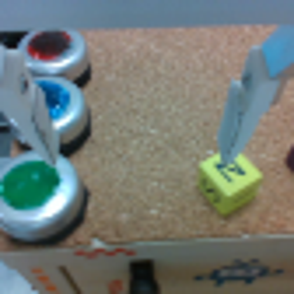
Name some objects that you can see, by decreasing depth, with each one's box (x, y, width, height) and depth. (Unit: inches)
- dark red round object: [28, 32, 42, 28], 14.2 in
- yellow cube: [200, 154, 62, 63], 10.8 in
- green push button: [0, 161, 60, 49], 10.7 in

